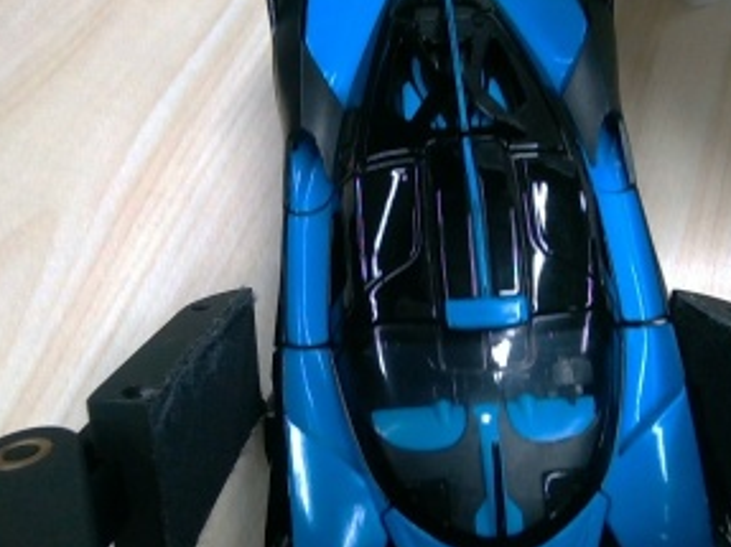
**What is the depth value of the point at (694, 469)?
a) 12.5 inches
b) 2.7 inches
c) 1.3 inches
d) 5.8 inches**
b

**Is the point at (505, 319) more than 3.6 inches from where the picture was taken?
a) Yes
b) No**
b

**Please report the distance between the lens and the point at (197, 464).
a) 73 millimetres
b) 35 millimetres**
a

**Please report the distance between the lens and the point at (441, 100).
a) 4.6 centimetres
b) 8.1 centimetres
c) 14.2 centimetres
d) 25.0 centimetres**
b

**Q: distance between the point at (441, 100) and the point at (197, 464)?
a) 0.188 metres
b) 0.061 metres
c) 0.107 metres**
b

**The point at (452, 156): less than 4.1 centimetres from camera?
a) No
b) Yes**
a

